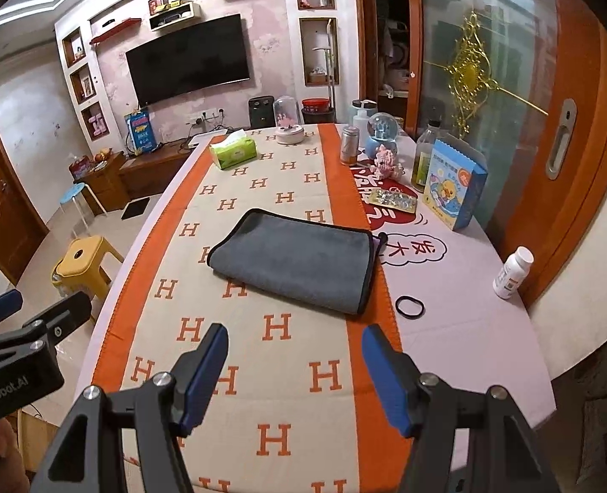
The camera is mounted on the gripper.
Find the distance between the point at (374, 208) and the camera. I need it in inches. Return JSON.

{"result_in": 23.3}

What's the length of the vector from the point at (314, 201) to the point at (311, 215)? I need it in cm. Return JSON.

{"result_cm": 5.7}

